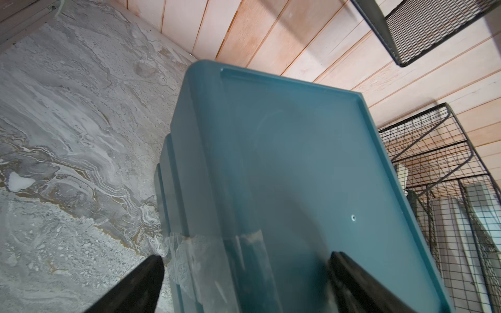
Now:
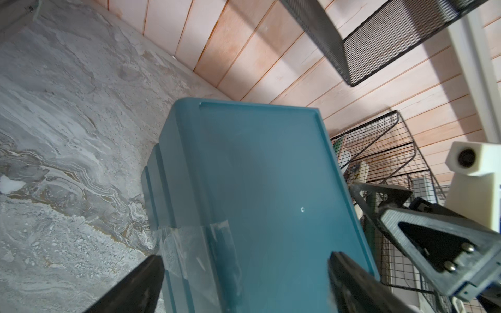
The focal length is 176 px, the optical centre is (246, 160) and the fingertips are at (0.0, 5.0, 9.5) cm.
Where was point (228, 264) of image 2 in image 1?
[264, 300]
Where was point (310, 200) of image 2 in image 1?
[360, 207]
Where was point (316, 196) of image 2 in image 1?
[368, 201]
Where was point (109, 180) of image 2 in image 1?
[121, 180]
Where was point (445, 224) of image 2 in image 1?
out of view
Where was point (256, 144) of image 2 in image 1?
[292, 129]
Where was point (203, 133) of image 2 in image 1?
[225, 109]
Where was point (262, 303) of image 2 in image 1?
out of view
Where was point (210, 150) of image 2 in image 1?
[235, 131]
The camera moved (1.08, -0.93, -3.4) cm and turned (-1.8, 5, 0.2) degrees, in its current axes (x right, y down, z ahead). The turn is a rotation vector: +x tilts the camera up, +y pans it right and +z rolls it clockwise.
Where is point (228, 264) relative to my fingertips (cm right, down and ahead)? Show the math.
Match in image 1: (264, 300)
Lens distortion: small
Without the rotation = (264, 300) rotated by (1.8, -5, -0.2) degrees = (249, 290)
Shift in y = 290 - 264 = 26 px
Pixels from centre = 290 - 160 = 130 px
Depth = (focal length * move down - pixels from centre * move ahead) / shift = (176 * (-0.93) - 130 * (-3.4)) / 26 = (-163.68 - (-442)) / 26 = 278.32 / 26 = 10.7 cm
Right of the camera: about -1.1 cm
Down from the camera: about 5.9 cm
From the fingertips = (right, down, depth) - fingertips = (-1.1, 5.9, 10.7) - (0.0, 5.0, 9.5) = (-1.1, 0.9, 1.2) cm
If I closed now, would that point be between the fingertips? maybe
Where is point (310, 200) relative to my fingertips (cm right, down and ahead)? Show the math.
Match in image 1: (360, 207)
Lens distortion: small
Without the rotation = (360, 207) rotated by (1.8, -5, -0.2) degrees = (339, 199)
Shift in x = 339 - 310 = 29 px
Pixels from centre = 339 - 246 = 93 px
Depth = (focal length * move right - pixels from centre * move ahead) / shift = (176 * 1.08 - 93 * (-3.4)) / 29 = (190.08 - (-316.2)) / 29 = 506.28 / 29 = 17.5 cm
Right of the camera: about 6.4 cm
Down from the camera: about 3.7 cm
From the fingertips = (right, down, depth) - fingertips = (6.4, 3.7, 17.5) - (0.0, 5.0, 9.5) = (6.4, -1.3, 8.0) cm
If I closed now, would that point be between the fingertips? no
